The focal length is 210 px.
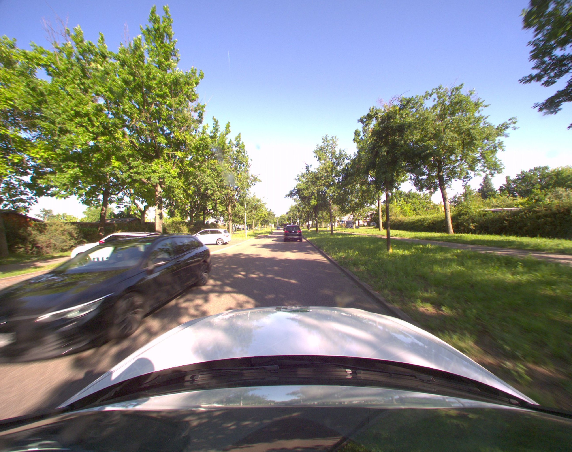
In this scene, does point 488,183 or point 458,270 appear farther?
point 488,183

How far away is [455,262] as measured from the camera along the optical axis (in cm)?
616

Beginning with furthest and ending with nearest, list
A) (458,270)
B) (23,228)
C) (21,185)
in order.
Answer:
(21,185) > (23,228) > (458,270)

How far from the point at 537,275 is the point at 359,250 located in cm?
608

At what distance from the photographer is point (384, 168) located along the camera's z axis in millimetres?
8377

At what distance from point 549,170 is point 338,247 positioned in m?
85.2

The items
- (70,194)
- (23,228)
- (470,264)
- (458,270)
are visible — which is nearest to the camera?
(458,270)

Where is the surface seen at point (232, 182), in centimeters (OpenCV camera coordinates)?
(-688, -491, 2547)

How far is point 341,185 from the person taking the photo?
794 inches

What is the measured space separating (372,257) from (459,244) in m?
6.31

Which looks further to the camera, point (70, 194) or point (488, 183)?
point (488, 183)

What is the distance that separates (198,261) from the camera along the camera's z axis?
5.47 metres

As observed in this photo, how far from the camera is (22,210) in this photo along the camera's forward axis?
15.2 m

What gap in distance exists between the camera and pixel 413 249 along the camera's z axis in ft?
29.7

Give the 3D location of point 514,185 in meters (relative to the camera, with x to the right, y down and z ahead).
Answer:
(65.46, -11.44, 62.42)

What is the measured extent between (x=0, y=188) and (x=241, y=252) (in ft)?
44.0

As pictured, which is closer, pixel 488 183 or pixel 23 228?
pixel 23 228

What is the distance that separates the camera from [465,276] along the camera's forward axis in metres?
4.82

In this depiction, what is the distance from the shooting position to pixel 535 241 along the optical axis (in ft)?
33.2

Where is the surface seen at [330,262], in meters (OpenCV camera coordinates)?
(1.68, 1.55, 8.85)

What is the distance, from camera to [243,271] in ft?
24.5

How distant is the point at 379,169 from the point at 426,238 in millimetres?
8766

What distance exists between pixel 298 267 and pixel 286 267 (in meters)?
0.44
